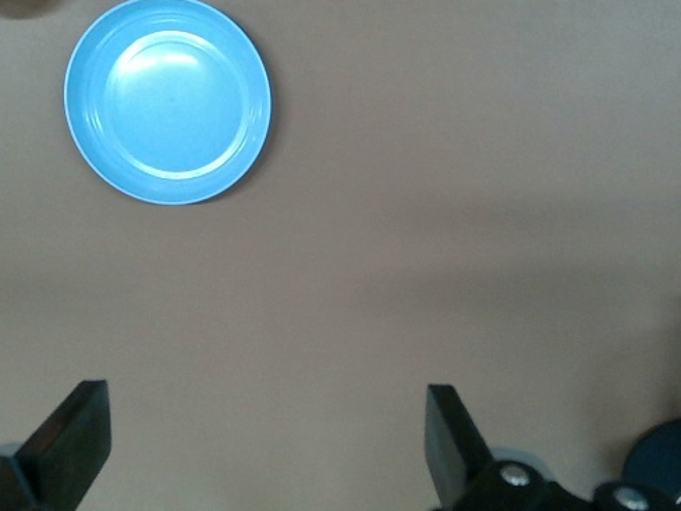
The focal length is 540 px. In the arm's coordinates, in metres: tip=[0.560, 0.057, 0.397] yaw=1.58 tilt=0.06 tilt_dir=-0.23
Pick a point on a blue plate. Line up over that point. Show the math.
Blue plate: at (167, 93)
Going straight down, the gripper lands at: (299, 193)
Gap right in the image ≈ -0.128 m
Gap up in the image ≈ 0.101 m
Image right, in the arm's axes = (cos(yaw), sin(yaw)) = (cos(1.58), sin(1.58)) = (-0.009, 1.000)
Image up, in the arm's axes = (-sin(yaw), cos(yaw)) = (-1.000, -0.009)
Move = gap right * image right + gap up * image up = -0.128 * (-0.009, 1.000) + 0.101 * (-1.000, -0.009) = (-0.100, -0.129) m
Goal = tip + move = (0.560, 0.057) + (-0.100, -0.129) = (0.460, -0.072) m
Length of the move = sqrt((-0.100)^2 + (-0.129)^2) = 0.163 m
Lined up before moving (within 0.02 m)? 0.163 >= 0.02, so no
